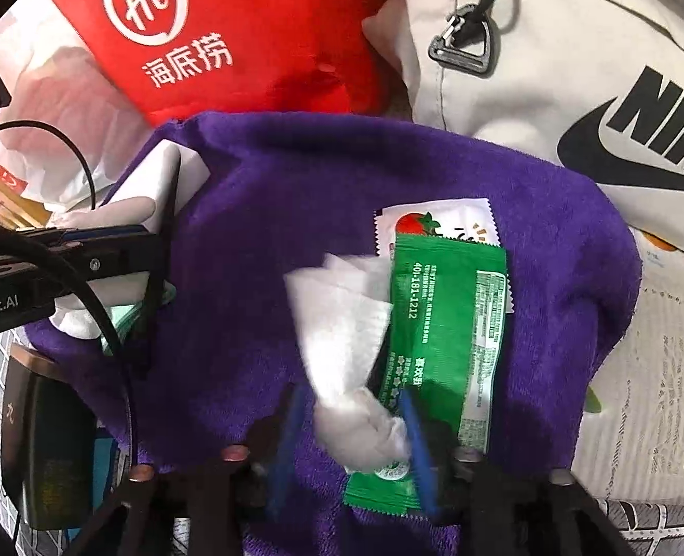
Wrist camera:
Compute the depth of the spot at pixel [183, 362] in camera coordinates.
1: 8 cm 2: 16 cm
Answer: 2: 16 cm
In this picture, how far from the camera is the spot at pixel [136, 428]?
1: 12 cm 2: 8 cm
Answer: 1: 12 cm
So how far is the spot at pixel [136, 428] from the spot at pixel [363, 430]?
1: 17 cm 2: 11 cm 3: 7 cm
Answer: 2: 11 cm
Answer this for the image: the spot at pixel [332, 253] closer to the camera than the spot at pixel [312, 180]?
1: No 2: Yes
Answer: 2: Yes
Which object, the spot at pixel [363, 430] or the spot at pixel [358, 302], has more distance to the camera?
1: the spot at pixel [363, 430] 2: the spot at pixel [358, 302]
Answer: 2: the spot at pixel [358, 302]
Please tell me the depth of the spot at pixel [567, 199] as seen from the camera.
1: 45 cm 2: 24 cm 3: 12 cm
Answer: 3: 12 cm
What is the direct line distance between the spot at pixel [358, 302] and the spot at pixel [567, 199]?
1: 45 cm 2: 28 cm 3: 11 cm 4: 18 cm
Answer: 3: 11 cm
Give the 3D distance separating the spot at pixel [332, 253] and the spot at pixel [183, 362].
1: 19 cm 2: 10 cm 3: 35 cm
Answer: 2: 10 cm
